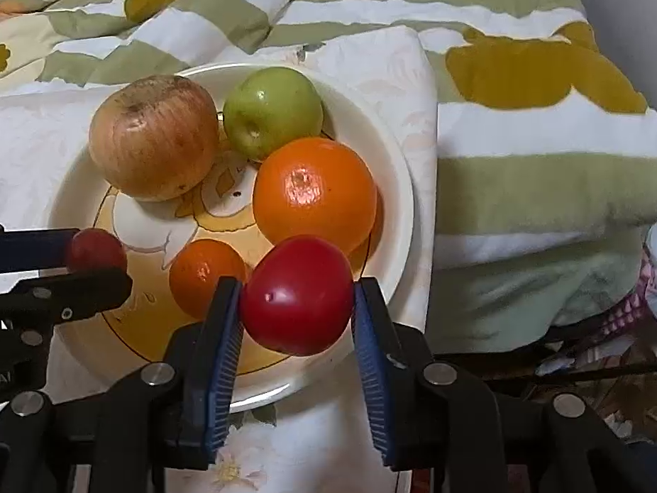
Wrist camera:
Of the red fruit near x=294, y=304 and the large apple near x=275, y=106, the camera is farther from the large apple.
From the lens, the plate near x=113, y=342 is about 199 mm away.
The real width of the red fruit near x=294, y=304 is roughly 28 mm.
